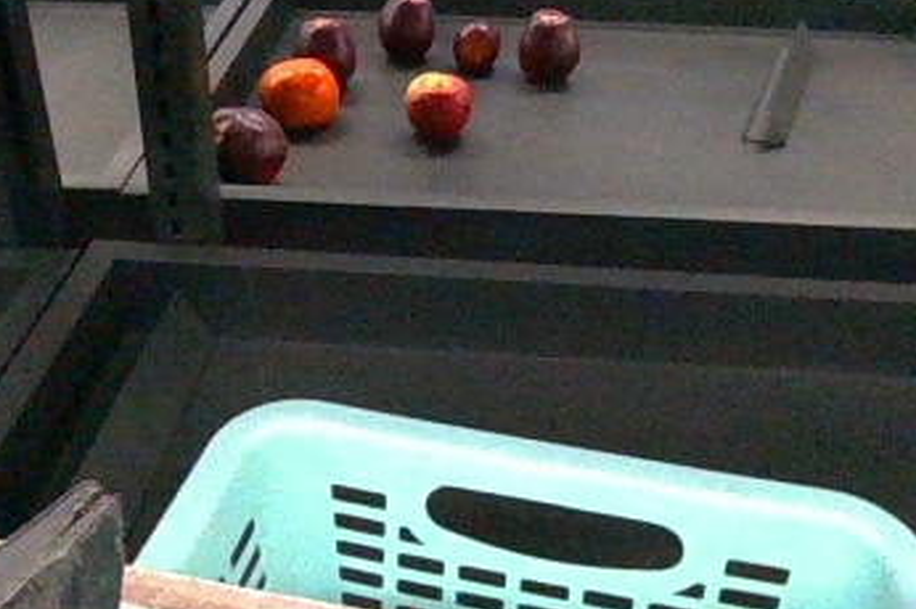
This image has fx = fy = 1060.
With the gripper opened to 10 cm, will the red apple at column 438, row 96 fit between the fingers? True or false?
True.
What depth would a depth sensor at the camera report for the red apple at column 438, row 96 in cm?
About 119.8 cm from the camera.
